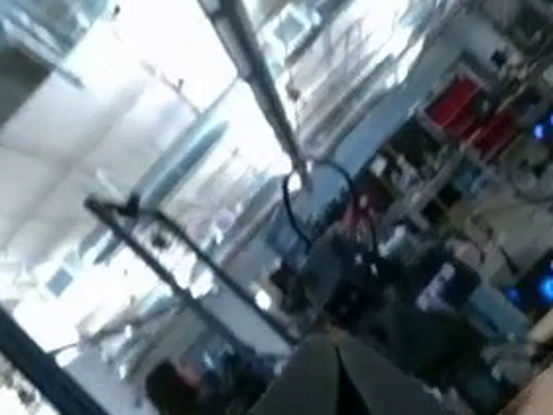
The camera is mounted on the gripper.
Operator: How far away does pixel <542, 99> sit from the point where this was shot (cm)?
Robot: roughly 471.7 centimeters
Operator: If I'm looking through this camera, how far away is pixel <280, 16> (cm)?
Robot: roughly 414.8 centimeters
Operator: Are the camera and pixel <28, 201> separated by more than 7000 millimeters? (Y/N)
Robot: N
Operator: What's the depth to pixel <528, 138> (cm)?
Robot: roughly 471.1 centimeters
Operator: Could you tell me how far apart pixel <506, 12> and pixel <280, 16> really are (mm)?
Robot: roughly 1815 millimeters
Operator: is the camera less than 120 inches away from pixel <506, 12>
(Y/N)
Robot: N
